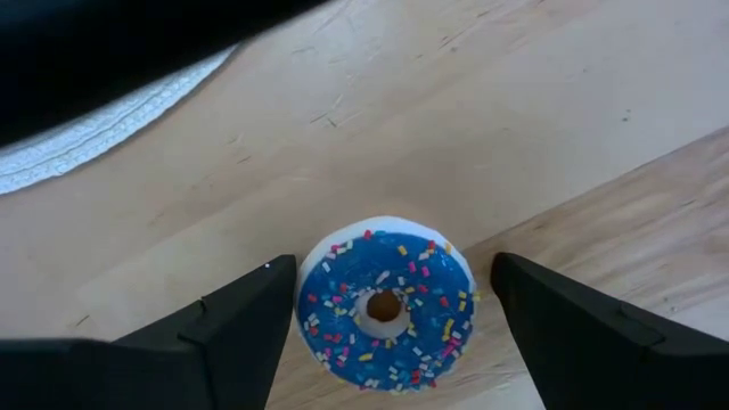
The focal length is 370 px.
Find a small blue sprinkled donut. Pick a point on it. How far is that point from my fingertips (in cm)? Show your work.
Where the fingertips would meet: pixel (401, 273), depth: about 11.0 cm
Small blue sprinkled donut: pixel (385, 297), depth: about 10.0 cm
Forward = object depth - fingertip depth = 10.0 - 11.0 = -1.0 cm
Right of the fingertips: about -0.5 cm
Down from the fingertips: about 0.5 cm
Total distance = sqrt(forward^2 + right^2 + down^2) = sqrt((-1.0)^2 + (-0.5)^2 + 0.5^2) = 1.2 cm
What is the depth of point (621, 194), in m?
0.10
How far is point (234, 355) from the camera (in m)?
0.07
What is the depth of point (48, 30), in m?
0.10
